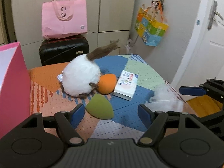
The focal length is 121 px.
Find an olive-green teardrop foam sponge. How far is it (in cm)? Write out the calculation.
Position in the image: (99, 108)
Endpoints: (89, 100), (113, 116)
Size in pixels = sqrt((113 - 89)^2 + (116 - 100)^2) = 29 px
Actual size: about 5.2 cm
Depth = focal length * actual size / size in pixels = 121 * 5.2 / 29 = 21.7 cm
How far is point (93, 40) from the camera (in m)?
1.03
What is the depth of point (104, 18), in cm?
93.8
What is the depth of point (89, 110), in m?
0.20
